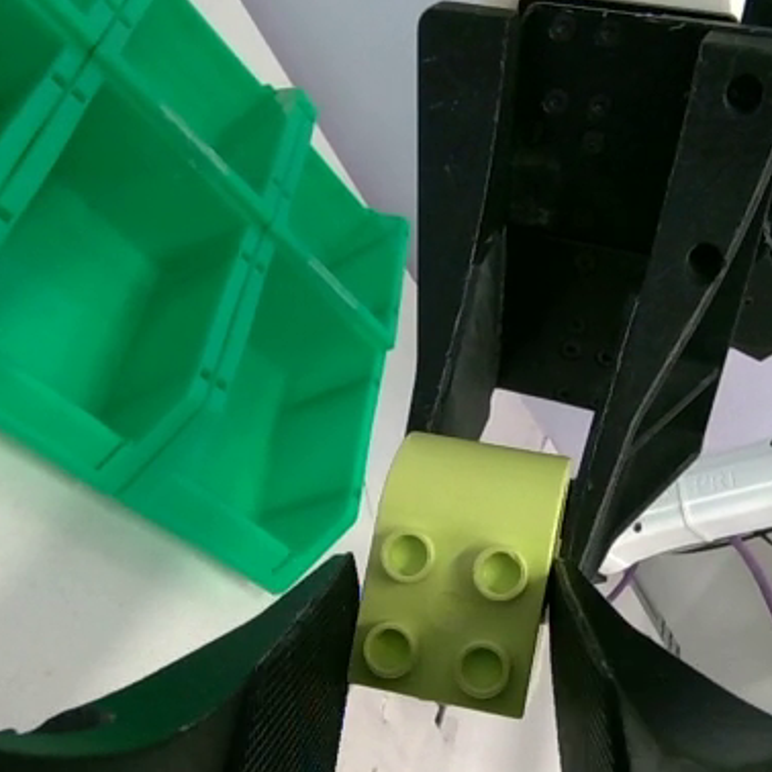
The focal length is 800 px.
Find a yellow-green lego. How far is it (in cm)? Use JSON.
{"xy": [468, 521], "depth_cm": 13.7}
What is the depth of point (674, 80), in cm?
16.4
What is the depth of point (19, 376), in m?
0.350
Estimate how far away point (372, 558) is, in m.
0.138
